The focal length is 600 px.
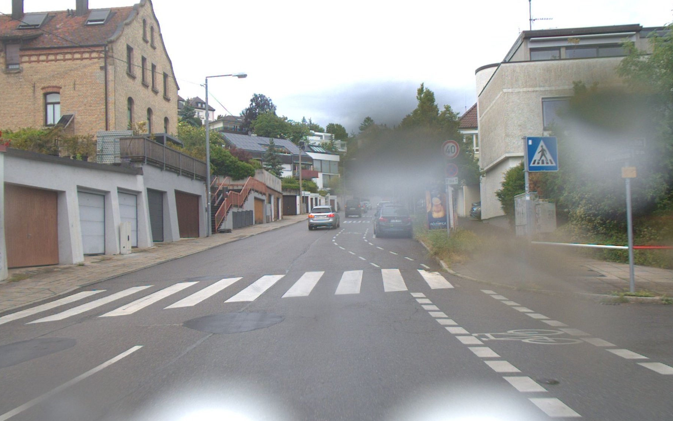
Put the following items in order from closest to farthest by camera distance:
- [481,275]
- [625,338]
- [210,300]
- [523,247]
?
[625,338]
[210,300]
[481,275]
[523,247]

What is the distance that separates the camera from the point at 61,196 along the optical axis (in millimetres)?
19183

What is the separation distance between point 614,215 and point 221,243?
16945 millimetres

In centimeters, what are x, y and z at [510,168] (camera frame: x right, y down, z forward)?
(821, -186, 2833)

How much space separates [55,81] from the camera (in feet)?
113

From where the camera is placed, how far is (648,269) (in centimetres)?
1459

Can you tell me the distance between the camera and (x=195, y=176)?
32.3 meters

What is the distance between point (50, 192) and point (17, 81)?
1914 cm

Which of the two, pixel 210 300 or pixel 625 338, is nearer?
pixel 625 338

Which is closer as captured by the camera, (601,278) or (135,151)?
(601,278)

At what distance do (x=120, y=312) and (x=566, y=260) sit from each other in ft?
37.8

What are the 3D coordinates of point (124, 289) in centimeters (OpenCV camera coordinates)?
(-503, 178, 1426)

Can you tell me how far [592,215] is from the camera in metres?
18.3

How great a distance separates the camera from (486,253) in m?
17.5

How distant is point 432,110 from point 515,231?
791 centimetres

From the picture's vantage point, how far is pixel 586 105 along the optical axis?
22146 mm

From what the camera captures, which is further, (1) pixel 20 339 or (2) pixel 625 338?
(1) pixel 20 339

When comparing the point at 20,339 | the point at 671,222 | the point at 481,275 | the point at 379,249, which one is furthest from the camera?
the point at 379,249

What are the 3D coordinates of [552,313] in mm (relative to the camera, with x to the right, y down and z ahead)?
(3489, 1592, 9740)

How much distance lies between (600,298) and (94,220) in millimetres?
16964

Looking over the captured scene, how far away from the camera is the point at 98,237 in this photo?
2174cm

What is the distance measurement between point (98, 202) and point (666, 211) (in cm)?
1855

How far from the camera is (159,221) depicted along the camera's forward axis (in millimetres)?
27775
